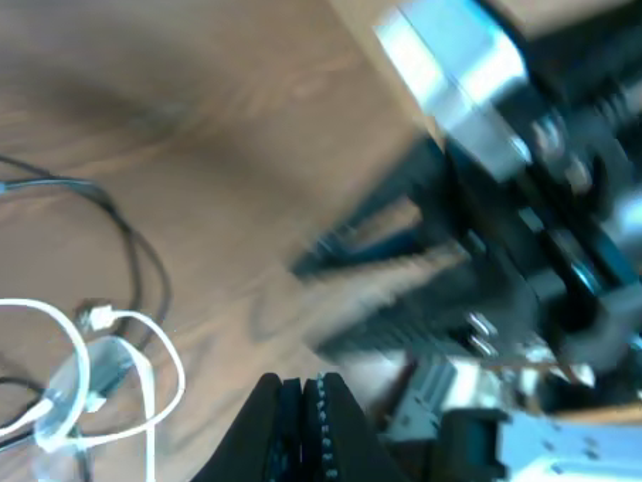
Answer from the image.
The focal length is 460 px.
How do pixel (332, 68) and pixel (19, 12) compare, which is closer to the camera? -> Pixel (19, 12), it seems.
How do pixel (135, 321) and pixel (264, 413) compare, which is closer to the camera? -> Pixel (264, 413), it seems.
How do pixel (403, 247) and pixel (284, 346) compare, which is closer to the camera? -> Pixel (403, 247), it seems.
Along the viewing direction, how far away is pixel (148, 424), in inches? -> Roughly 15 inches from the viewpoint.
distance pixel (332, 68) and pixel (284, 346)
Give it in inches. -> I'd say 20 inches.
Give me the direct distance from pixel (148, 424) to pixel (264, 413). Give it in inches. -> Around 14 inches, point to point.
What is the distance between pixel (403, 247) and pixel (135, 321), measured point to point, in inches? -> roughly 11 inches
